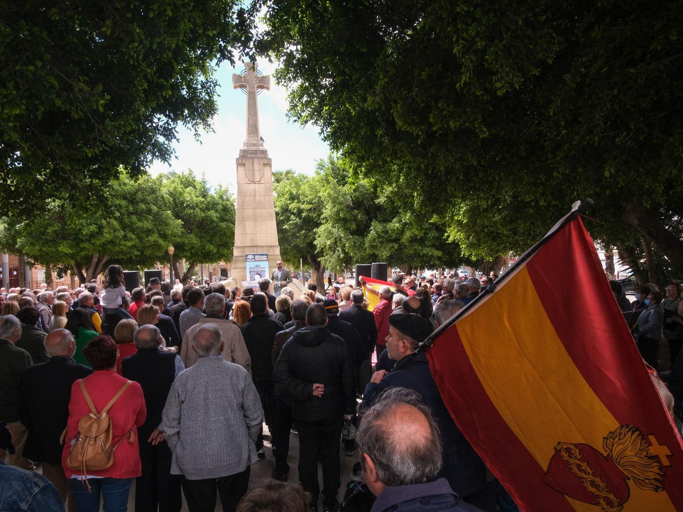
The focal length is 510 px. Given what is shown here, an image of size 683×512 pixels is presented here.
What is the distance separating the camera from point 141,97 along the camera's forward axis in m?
6.76

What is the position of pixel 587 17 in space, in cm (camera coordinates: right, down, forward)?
(333, -323, 691)

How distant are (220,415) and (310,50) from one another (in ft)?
23.2

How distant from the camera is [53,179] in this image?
6843 mm

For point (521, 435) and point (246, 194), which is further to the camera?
point (246, 194)

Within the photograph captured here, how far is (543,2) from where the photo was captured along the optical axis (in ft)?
20.1

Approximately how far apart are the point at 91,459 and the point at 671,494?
11.1ft

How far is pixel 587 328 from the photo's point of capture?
259 centimetres

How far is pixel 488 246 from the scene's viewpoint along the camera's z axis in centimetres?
1638

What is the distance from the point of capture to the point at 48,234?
29.4 m

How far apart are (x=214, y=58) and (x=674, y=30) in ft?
21.9

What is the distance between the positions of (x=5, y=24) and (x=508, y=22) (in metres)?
5.33

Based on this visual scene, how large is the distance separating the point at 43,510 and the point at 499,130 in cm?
822

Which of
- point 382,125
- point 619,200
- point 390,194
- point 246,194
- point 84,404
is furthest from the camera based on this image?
point 246,194

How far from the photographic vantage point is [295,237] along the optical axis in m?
37.2

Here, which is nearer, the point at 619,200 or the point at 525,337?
the point at 525,337

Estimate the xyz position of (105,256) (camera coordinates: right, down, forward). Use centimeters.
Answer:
(-1510, 1, 3267)

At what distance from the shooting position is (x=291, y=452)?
6362 mm

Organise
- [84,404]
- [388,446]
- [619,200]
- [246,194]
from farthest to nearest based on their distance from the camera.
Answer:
[246,194], [619,200], [84,404], [388,446]

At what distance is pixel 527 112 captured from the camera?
8918mm

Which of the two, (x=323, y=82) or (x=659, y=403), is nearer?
(x=659, y=403)

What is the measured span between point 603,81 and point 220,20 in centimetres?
551

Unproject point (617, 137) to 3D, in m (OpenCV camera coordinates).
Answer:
(4.20, -1.81, 7.79)
